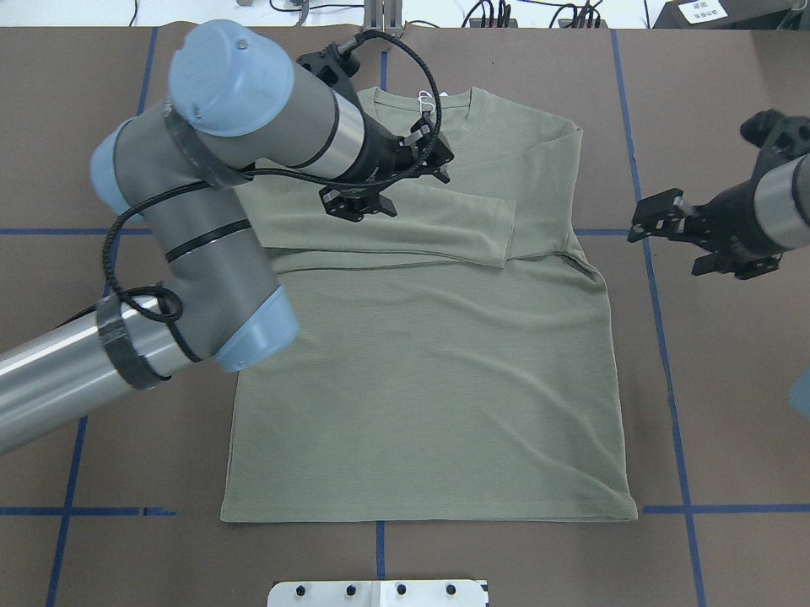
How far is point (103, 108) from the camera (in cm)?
97.6
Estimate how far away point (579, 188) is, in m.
0.929
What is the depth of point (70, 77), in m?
0.991
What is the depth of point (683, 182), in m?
0.933
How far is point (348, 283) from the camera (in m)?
0.863
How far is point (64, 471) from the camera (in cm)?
76.8
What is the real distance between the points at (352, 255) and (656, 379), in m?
0.465
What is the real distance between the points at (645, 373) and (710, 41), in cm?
62.9
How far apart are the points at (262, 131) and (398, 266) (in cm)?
46.5
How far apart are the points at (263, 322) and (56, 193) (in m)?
0.643
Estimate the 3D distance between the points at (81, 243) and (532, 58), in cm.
79.7
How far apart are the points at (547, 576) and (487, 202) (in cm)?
52.4
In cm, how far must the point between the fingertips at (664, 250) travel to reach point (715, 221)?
13.4
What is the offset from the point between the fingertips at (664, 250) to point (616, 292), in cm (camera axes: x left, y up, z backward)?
-0.3, -4.6, -16.3
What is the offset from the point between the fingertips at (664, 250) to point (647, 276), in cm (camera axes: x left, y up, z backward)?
-5.3, -2.4, -17.2
